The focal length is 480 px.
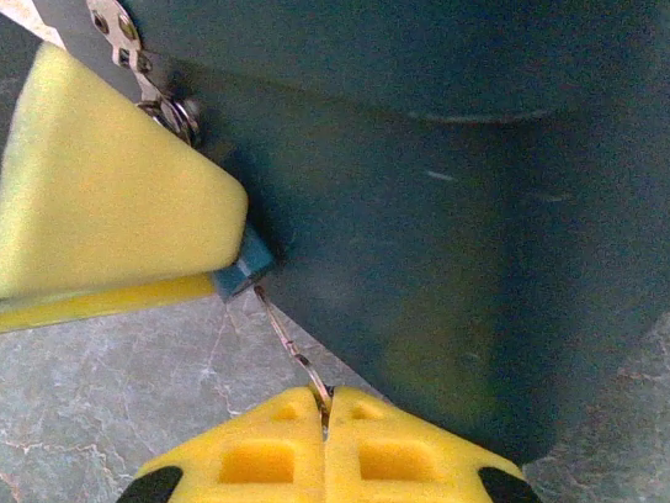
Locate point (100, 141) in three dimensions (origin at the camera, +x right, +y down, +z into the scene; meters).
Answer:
(-0.033, -0.015, 0.066)

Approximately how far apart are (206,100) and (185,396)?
141 mm

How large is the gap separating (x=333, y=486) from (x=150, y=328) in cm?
18.1

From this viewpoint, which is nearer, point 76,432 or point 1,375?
point 76,432

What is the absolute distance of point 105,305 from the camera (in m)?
0.097

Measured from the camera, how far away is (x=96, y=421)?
0.210m

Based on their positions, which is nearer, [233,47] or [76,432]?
[233,47]

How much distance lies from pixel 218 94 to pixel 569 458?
114mm

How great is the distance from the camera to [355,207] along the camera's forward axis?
66mm

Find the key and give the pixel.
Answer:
[290, 340]

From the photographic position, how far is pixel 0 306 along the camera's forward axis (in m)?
0.065

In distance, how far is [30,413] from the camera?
23.7cm

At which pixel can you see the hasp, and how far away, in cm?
(117, 21), 8.6 cm

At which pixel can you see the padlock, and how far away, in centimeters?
(242, 271), 8.9 centimeters

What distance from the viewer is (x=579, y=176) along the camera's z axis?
0.049m

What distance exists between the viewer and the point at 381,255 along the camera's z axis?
0.067 metres

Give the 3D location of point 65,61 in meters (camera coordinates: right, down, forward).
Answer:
(-0.036, -0.026, 0.063)

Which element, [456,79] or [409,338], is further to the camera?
[409,338]

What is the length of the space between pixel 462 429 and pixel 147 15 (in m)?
0.083

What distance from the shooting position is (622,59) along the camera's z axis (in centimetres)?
4.4
